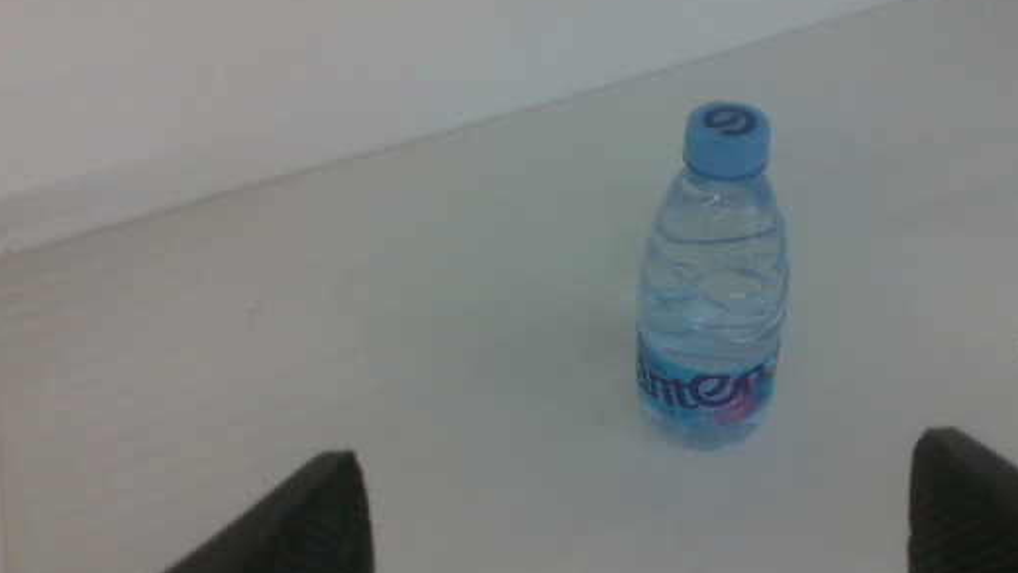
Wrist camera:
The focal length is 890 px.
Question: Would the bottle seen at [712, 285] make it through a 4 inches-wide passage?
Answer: Yes.

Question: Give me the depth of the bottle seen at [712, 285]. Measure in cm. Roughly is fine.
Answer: I'd estimate 35 centimetres.

